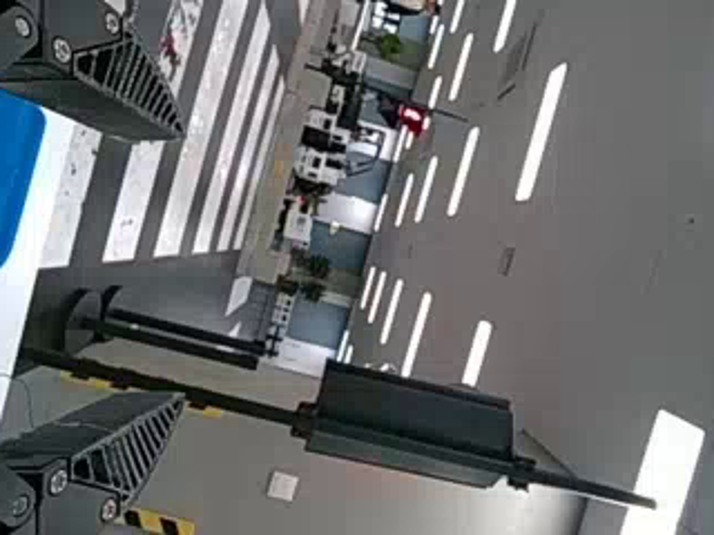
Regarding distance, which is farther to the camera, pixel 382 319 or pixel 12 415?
pixel 382 319

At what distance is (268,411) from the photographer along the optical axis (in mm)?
1498

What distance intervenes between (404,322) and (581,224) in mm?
3534

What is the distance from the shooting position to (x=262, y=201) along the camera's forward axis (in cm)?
547.6

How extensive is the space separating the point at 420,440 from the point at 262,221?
4262 mm

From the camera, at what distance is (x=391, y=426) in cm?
157.6

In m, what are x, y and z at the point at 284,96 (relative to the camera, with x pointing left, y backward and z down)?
(0.819, -5.429, -1.931)

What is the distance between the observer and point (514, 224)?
13.282 feet

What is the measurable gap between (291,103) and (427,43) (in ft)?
13.176

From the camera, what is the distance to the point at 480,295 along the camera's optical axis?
4345 millimetres

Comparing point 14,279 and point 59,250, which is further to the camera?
point 59,250

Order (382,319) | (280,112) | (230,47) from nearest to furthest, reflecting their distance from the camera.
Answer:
(230,47) < (280,112) < (382,319)

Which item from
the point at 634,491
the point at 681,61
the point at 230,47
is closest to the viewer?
the point at 634,491

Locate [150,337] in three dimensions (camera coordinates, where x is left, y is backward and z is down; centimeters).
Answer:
(91.2, -212.8, 31.1)

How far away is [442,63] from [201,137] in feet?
18.731

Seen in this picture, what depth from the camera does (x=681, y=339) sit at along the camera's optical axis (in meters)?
2.024

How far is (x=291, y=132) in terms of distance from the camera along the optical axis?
215.57 inches

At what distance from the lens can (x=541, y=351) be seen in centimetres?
310.1

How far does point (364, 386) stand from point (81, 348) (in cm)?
137.3

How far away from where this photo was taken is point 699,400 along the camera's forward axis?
6.094 feet

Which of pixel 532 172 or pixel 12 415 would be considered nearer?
pixel 12 415

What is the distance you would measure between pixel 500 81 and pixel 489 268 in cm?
247.1

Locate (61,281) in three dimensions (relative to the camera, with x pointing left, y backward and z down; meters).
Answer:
(1.152, -1.867, 0.056)
